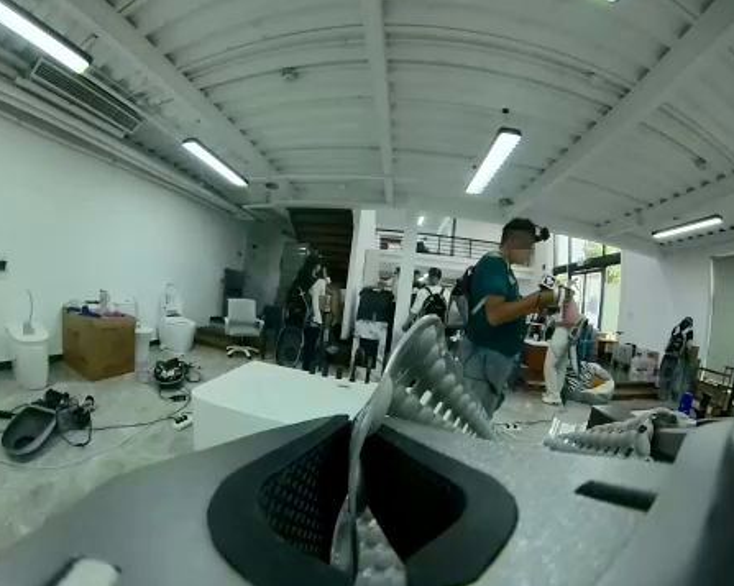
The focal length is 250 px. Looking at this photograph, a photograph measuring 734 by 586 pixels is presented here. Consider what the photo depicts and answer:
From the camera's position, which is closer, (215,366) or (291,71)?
(291,71)

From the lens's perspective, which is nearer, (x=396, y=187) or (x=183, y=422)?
(x=183, y=422)

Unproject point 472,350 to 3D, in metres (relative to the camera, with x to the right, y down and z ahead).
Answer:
(0.622, 0.337, 1.389)

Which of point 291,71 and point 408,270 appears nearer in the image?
point 291,71

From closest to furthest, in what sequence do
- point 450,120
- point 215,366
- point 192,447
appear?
point 192,447 < point 450,120 < point 215,366

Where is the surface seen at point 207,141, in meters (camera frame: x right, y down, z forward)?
(-1.933, -1.884, 2.445)

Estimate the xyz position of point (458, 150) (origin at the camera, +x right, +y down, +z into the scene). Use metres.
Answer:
(1.023, -1.573, 2.454)

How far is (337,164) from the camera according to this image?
3105 millimetres

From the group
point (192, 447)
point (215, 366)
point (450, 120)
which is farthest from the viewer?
point (215, 366)

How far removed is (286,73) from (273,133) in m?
1.004

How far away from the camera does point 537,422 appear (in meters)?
2.373

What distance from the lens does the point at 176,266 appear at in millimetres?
3395

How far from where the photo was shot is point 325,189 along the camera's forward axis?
3.889 m

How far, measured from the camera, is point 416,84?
1.617 m

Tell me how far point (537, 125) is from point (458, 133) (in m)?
0.751

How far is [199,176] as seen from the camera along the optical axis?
332.2 cm

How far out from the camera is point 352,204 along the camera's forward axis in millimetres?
3880

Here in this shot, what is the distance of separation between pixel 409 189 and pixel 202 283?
13.083 feet

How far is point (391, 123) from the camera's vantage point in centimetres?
217.0

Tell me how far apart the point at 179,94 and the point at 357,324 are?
10.655 feet

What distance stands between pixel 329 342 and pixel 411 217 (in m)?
2.404

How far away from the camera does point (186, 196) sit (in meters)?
3.328

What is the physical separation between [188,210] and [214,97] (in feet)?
7.688
